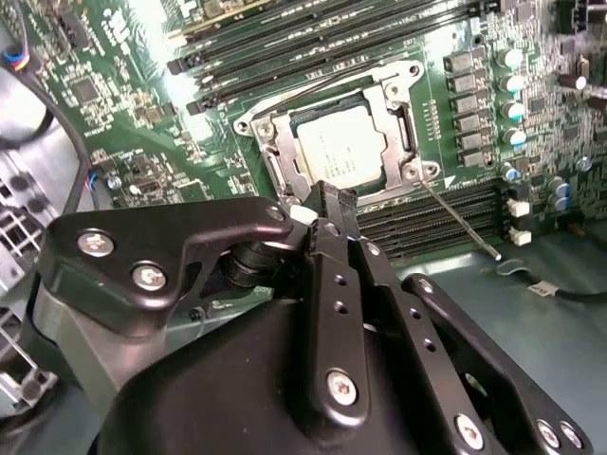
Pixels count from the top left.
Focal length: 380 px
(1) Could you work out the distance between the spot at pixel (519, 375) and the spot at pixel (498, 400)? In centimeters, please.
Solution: Roughly 0.9 centimeters.
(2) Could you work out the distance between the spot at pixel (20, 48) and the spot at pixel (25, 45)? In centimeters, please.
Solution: Roughly 0.8 centimeters.
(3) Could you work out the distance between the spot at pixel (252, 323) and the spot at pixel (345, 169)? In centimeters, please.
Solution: Roughly 14.4 centimeters.
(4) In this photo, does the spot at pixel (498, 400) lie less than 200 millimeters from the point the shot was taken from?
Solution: Yes.
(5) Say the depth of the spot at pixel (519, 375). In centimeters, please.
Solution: Roughly 9.4 centimeters.
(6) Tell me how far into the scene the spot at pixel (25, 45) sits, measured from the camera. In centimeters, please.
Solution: Roughly 17.6 centimeters.
